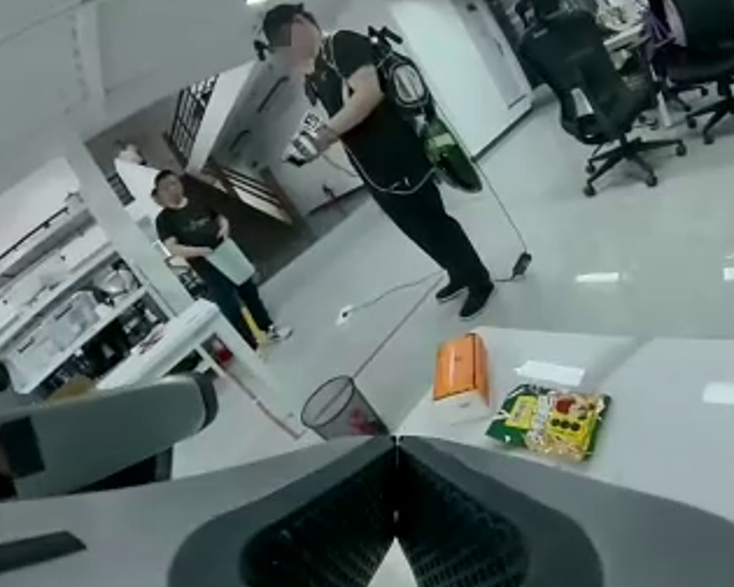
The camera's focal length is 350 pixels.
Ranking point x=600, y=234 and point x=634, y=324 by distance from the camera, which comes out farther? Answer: point x=600, y=234
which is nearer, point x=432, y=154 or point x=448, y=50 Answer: point x=432, y=154
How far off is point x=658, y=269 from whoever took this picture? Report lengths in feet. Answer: 3.6
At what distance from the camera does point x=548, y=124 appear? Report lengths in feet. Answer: 11.9
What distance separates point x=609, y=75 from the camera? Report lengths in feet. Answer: 4.4
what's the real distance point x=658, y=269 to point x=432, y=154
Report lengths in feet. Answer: 3.3
